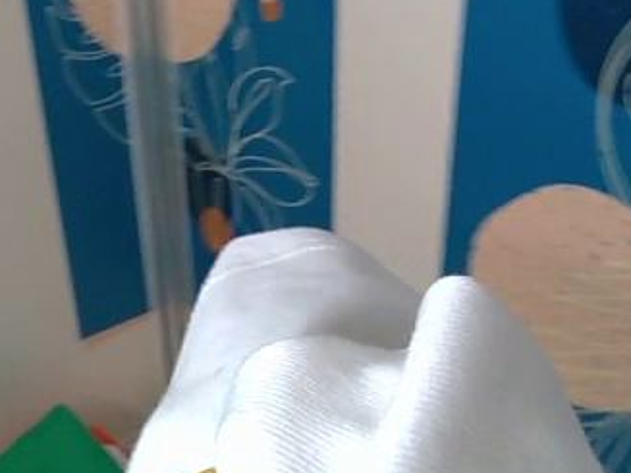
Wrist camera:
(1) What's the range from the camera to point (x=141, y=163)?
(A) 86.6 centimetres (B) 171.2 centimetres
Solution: (A) 86.6 centimetres
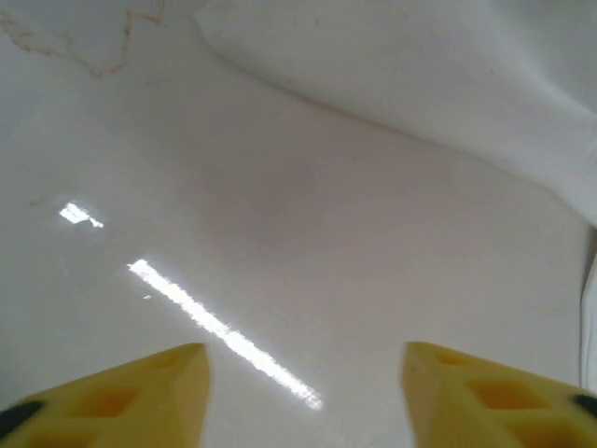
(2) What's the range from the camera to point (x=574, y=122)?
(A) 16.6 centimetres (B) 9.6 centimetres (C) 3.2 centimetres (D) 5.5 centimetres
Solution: (A) 16.6 centimetres
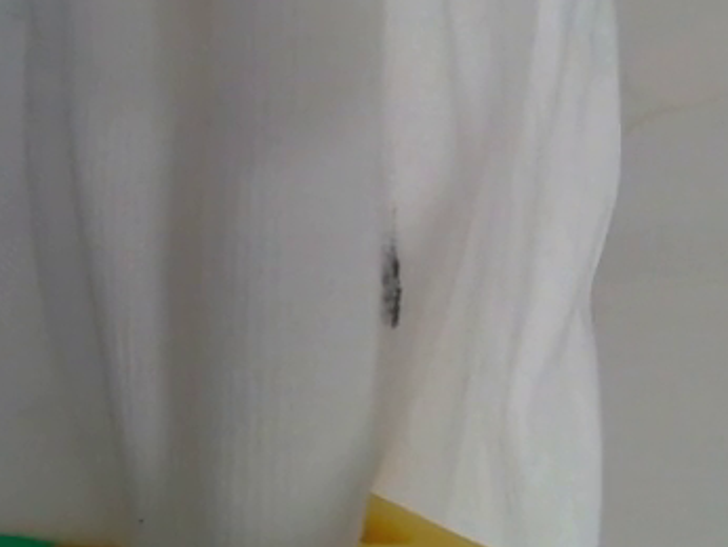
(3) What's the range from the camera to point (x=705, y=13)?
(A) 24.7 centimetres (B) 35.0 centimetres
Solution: (B) 35.0 centimetres
